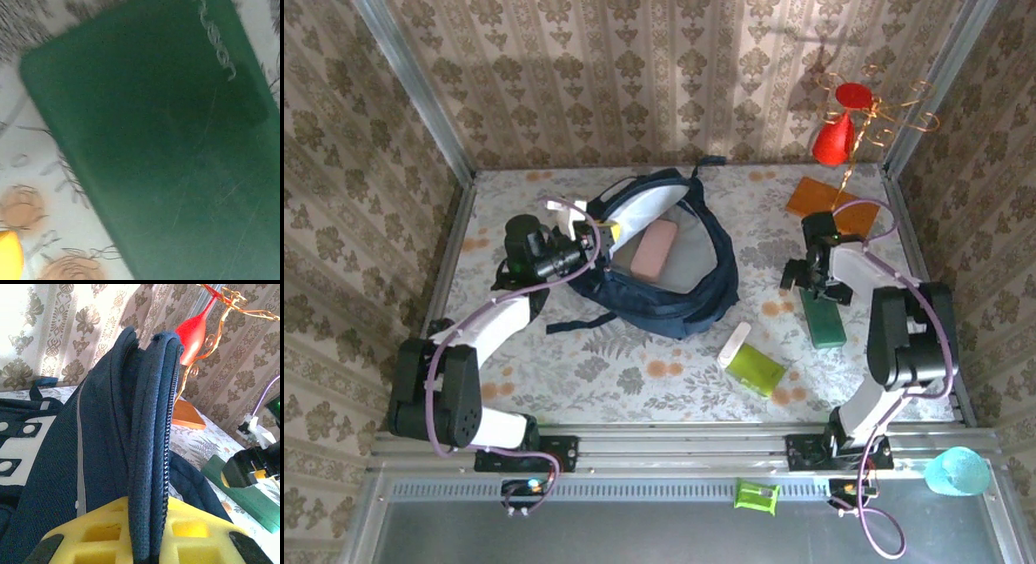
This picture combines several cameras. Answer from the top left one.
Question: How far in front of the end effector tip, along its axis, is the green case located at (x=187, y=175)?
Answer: around 3.7 cm

